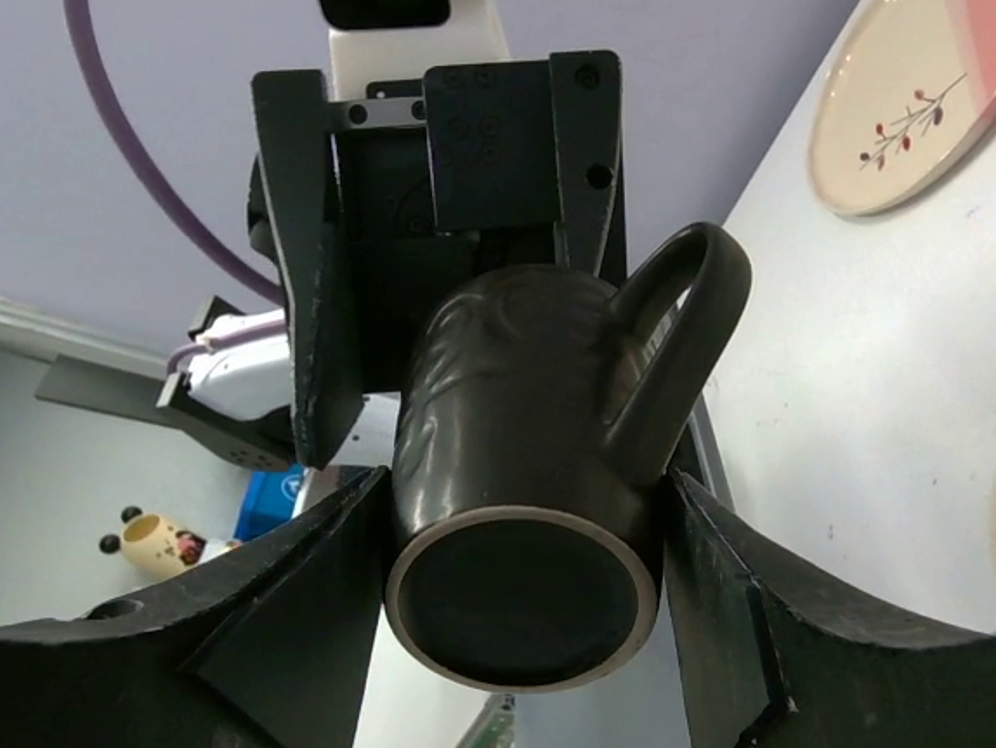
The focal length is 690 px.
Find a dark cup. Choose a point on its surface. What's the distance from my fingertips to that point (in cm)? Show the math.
Where the fingertips would meet: pixel (527, 483), depth ≈ 14.9 cm
Dark cup: pixel (543, 415), depth ≈ 12.7 cm
Forward = object depth - fingertip depth = 12.7 - 14.9 = -2.2 cm
Right of the fingertips ≈ 0.4 cm
Down from the fingertips ≈ -1.5 cm
Straight-line distance = sqrt(forward^2 + right^2 + down^2) = sqrt((-2.2)^2 + 0.4^2 + (-1.5)^2) = 2.7 cm
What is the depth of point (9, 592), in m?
2.338
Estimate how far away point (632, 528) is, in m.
0.119
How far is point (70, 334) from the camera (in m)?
0.831
